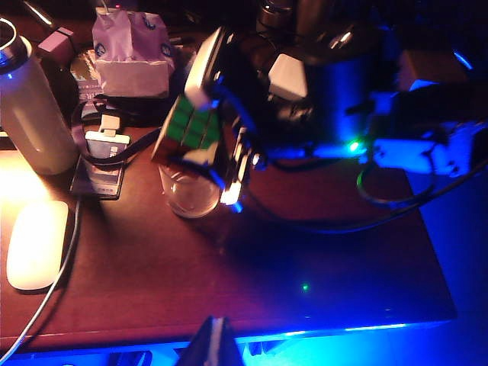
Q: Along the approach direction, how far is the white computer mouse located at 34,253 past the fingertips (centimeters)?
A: 25.0 cm
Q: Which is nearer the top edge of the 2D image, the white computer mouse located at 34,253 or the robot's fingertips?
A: The white computer mouse located at 34,253
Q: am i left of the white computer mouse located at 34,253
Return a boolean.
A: False
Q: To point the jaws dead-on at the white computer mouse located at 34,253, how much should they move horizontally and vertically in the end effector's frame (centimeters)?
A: Left 24.6 cm / down 18.9 cm
